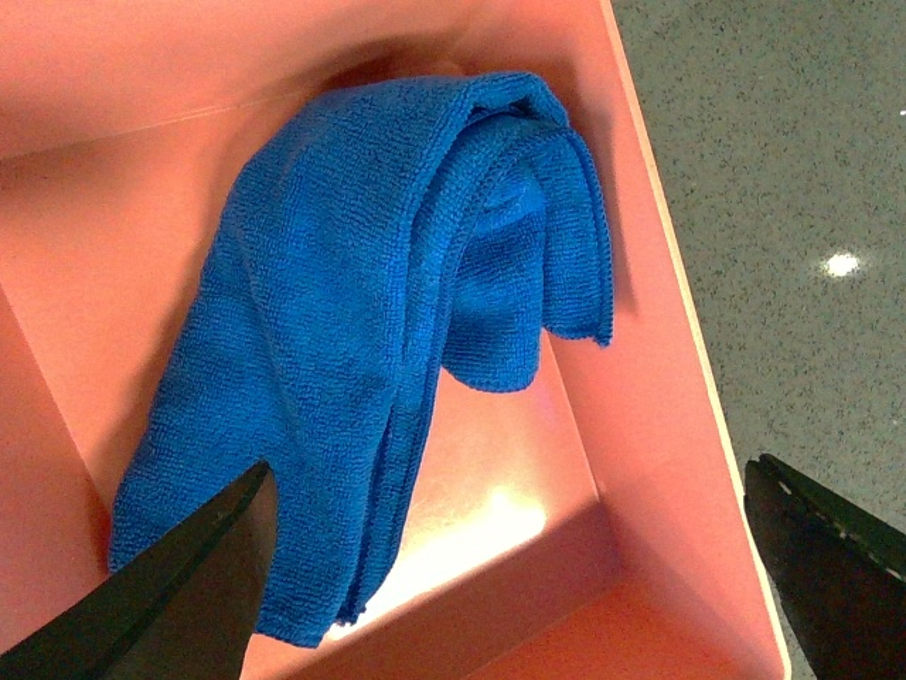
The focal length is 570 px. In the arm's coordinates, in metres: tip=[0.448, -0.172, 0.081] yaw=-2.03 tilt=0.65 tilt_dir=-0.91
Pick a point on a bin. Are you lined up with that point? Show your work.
Bin: pixel (664, 427)
Spot straight below the gripper: (374, 421)
Offset right in the picture: about 0.116 m
Offset up in the picture: about -0.003 m
Picture right, in the arm's axes = (cos(yaw), sin(yaw)) = (cos(-2.03), sin(-2.03)) = (-0.443, -0.896)
Picture up, in the arm's axes = (-sin(yaw), cos(yaw)) = (0.896, -0.443)
Move = offset right * picture right + offset up * picture up = 0.116 * (-0.443, -0.896) + (-0.003) * (0.896, -0.443) = (-0.054, -0.103) m
New position = tip + move = (0.448, -0.172) + (-0.054, -0.103) = (0.394, -0.275) m
Length of the move = sqrt((-0.054)^2 + (-0.103)^2) = 0.116 m
Lined up (within 0.02 m)? 0.116 >= 0.02, so no
